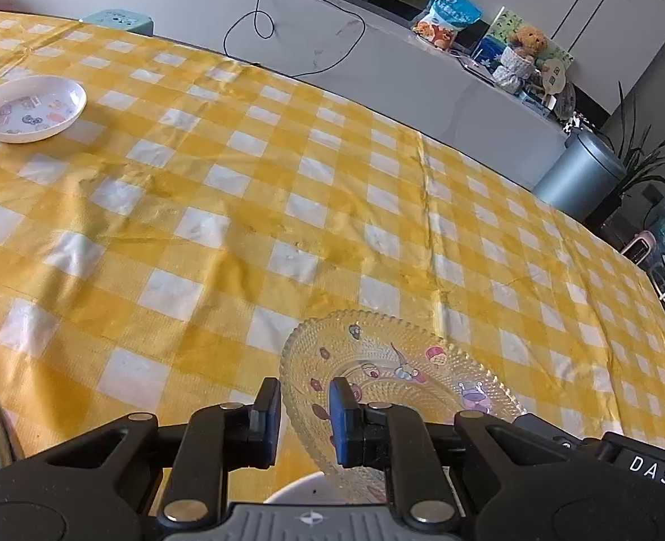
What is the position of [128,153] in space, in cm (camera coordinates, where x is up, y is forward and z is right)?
(8.8, 27.4, -14.8)

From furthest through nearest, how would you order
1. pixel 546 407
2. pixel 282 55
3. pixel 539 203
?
pixel 282 55, pixel 539 203, pixel 546 407

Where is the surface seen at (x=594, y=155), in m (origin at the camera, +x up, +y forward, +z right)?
(0.428, 1.280, 0.960)

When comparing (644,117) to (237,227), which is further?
(644,117)

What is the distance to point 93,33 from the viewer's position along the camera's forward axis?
0.38m

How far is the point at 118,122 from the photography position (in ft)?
0.95

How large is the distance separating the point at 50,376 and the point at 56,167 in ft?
0.51

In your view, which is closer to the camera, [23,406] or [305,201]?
[23,406]

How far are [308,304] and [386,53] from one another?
1320mm

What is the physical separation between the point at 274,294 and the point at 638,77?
6.753 feet

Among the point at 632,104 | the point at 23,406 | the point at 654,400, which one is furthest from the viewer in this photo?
the point at 632,104

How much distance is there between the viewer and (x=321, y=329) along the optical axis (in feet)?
0.59

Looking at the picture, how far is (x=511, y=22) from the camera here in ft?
4.42

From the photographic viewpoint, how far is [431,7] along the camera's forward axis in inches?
53.45

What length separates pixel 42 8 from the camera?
1.11 metres

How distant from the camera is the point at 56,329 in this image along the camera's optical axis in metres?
0.17

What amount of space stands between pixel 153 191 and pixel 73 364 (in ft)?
0.44

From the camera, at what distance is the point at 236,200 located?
0.29 m

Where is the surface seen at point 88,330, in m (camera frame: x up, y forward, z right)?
(-0.029, 0.184, -0.122)

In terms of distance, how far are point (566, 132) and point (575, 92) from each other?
0.26 metres

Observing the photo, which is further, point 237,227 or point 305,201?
point 305,201

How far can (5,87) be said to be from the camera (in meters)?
0.25

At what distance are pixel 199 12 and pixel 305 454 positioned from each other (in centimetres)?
148.1
